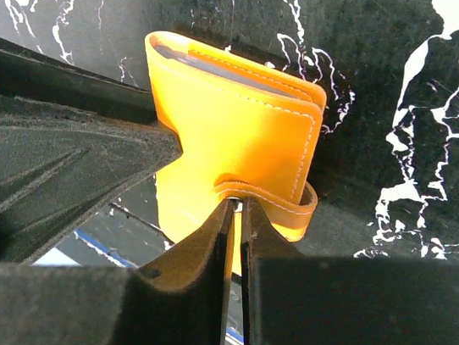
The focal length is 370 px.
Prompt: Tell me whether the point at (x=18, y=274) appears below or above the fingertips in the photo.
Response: Below

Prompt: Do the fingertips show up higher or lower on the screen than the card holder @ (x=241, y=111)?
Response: Lower

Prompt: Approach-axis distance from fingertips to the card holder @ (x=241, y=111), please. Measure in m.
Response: 0.013 m

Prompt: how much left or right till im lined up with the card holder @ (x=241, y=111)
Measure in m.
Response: Right: 0.003 m

